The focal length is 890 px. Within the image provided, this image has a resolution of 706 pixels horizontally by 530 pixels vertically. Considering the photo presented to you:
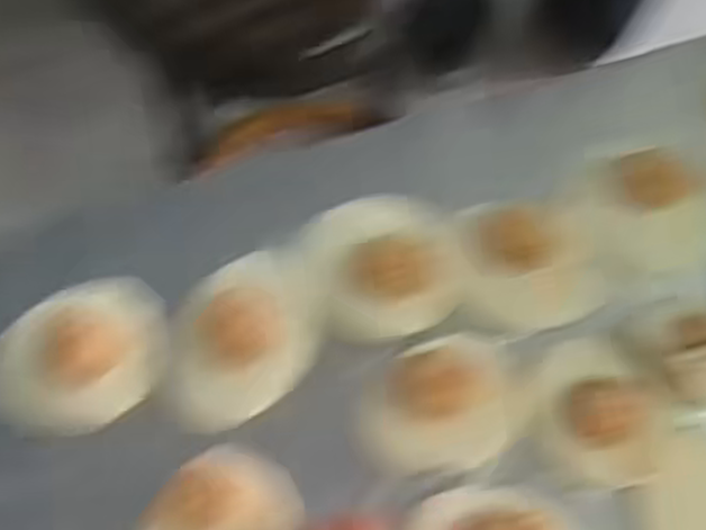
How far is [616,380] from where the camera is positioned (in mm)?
521

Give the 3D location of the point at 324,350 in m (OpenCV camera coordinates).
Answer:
(-0.017, 0.053, 0.550)

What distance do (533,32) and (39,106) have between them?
86.5 cm

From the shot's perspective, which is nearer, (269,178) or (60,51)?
(269,178)

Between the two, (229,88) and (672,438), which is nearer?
(672,438)

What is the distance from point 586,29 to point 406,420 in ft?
3.615

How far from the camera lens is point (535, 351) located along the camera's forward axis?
53.3cm

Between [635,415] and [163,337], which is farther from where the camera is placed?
[163,337]

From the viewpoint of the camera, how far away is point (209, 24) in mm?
864

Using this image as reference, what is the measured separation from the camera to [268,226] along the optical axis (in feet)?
2.258

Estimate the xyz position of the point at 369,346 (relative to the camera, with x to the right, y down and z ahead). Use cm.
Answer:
(1.0, 5.0, 54.9)

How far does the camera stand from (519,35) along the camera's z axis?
1.491 meters

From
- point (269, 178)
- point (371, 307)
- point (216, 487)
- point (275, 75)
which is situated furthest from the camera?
point (275, 75)

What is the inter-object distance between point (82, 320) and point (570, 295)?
29.3 cm

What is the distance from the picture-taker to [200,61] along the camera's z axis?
88.4 centimetres

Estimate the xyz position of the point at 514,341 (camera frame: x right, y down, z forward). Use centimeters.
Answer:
(9.8, 4.6, 53.6)

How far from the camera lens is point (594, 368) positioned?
1.725 ft

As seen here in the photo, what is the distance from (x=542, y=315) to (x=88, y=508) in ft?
1.039

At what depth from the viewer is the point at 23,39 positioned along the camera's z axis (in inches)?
35.90

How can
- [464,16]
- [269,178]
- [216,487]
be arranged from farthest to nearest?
[464,16], [269,178], [216,487]

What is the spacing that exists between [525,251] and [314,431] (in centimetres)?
17.0

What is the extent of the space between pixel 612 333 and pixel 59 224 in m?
0.376

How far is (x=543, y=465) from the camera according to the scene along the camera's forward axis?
517 millimetres
